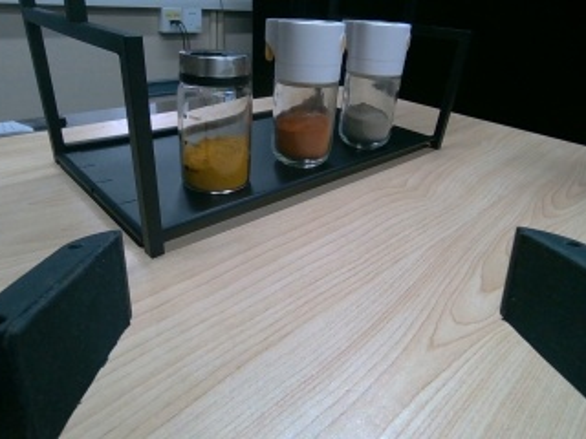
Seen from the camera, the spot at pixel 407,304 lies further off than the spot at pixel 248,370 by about 6 cm.
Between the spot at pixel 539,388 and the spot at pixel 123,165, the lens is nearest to the spot at pixel 539,388.
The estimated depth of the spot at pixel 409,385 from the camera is 21 cm.
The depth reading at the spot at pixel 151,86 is 162 cm.
